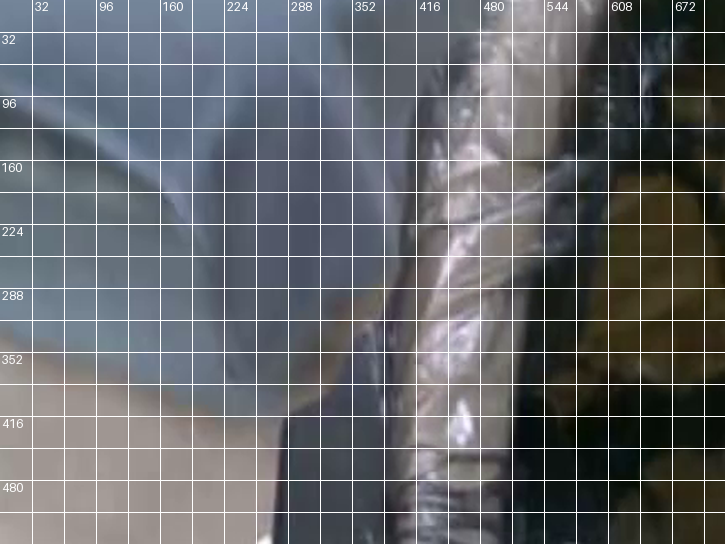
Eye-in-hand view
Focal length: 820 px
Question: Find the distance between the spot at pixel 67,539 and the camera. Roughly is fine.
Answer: 25 in

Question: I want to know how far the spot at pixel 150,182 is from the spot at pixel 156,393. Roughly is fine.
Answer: 10 in

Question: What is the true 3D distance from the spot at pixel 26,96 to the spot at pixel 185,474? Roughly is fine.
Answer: 10 in

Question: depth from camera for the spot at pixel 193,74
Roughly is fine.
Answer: 21 in

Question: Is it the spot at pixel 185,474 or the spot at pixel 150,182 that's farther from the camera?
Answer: the spot at pixel 185,474

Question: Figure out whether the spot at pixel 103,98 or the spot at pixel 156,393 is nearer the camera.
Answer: the spot at pixel 103,98

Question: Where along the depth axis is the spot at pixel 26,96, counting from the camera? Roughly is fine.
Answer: 22 in

